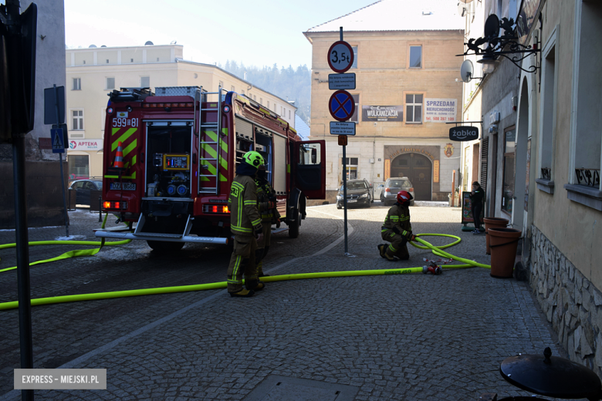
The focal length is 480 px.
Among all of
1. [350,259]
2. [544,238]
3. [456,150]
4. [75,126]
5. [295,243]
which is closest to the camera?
[544,238]

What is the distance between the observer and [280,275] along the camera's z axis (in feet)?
23.4

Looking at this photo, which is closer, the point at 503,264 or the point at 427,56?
the point at 503,264

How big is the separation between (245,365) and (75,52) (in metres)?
50.7

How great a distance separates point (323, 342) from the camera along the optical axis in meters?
4.39

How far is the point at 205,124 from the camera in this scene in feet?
26.1

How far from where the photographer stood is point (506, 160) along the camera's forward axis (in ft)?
40.2

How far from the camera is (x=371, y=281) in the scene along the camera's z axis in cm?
709

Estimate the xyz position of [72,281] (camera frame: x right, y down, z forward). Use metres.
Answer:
(-3.27, 1.16, 6.79)

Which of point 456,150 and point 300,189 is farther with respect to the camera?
point 456,150

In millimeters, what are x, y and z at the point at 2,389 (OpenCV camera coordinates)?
(-2147, 1358, 3422)

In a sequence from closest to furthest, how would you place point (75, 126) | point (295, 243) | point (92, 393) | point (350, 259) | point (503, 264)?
point (92, 393)
point (503, 264)
point (350, 259)
point (295, 243)
point (75, 126)

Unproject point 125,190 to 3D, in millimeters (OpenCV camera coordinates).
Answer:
(-3059, -168, 8281)

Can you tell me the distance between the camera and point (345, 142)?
9086 mm

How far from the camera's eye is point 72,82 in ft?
146

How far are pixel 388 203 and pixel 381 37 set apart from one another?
12333 mm

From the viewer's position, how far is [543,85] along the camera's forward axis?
6.39 metres

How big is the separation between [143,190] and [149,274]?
1.62 metres

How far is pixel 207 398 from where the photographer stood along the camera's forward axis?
3.28 metres

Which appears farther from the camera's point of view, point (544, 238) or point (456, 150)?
point (456, 150)

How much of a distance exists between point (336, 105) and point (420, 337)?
18.4 feet

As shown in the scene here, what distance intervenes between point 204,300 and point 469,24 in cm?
2140

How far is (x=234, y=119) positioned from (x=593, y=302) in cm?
593
